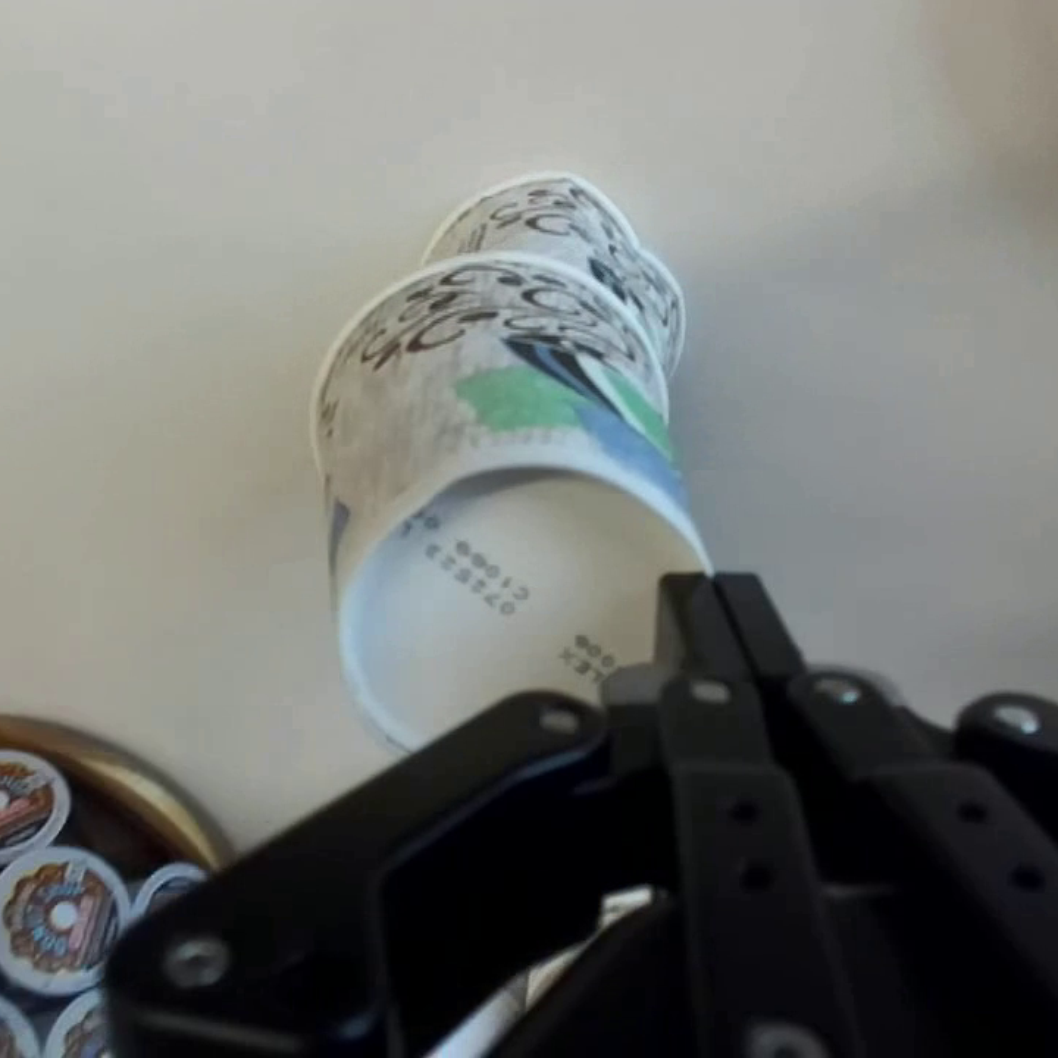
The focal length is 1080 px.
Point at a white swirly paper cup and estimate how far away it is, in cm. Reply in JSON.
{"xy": [540, 215], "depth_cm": 29.8}
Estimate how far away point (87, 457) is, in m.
0.383
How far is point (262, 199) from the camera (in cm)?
33.8
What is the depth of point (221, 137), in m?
0.331
